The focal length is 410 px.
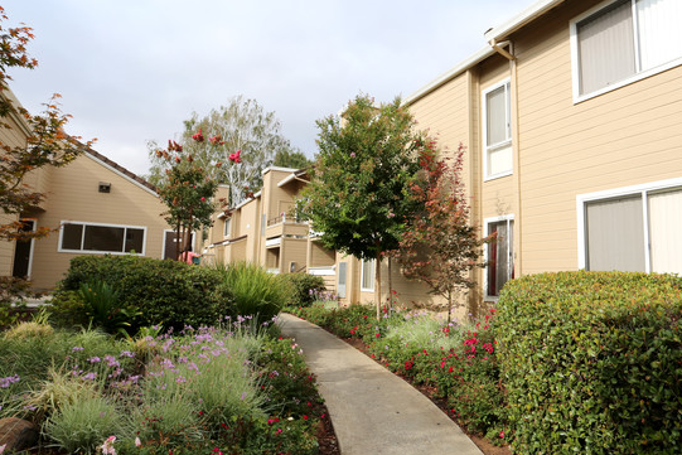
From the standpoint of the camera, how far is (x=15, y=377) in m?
3.90

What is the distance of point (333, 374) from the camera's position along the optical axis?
6.64m

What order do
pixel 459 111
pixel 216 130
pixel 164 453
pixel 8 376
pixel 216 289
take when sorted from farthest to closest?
1. pixel 216 130
2. pixel 459 111
3. pixel 216 289
4. pixel 8 376
5. pixel 164 453

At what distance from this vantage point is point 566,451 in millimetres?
3130

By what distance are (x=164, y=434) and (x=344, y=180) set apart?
712 centimetres

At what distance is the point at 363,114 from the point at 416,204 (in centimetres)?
264

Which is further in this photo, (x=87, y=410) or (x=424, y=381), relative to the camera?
(x=424, y=381)

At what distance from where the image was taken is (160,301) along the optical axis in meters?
6.67

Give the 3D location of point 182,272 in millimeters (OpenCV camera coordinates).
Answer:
(-2697, 776, 7146)

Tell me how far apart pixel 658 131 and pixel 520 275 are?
10.6 feet

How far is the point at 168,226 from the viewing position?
57.0ft

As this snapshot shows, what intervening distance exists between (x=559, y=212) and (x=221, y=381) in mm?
6233

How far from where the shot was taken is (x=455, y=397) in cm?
498

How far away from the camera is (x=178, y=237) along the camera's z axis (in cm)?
1416

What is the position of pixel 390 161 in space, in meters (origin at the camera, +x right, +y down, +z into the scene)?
(1.21, -1.60, 9.94)

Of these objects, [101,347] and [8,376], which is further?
[101,347]

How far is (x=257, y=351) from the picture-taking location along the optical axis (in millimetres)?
5641

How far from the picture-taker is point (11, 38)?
624cm

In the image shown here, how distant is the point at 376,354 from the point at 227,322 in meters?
2.80

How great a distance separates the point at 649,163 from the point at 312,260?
16.8m

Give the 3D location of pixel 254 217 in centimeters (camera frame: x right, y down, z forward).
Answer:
(-579, -67, 2785)

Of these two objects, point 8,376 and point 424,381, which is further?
point 424,381

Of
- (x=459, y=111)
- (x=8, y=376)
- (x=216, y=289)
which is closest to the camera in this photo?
(x=8, y=376)
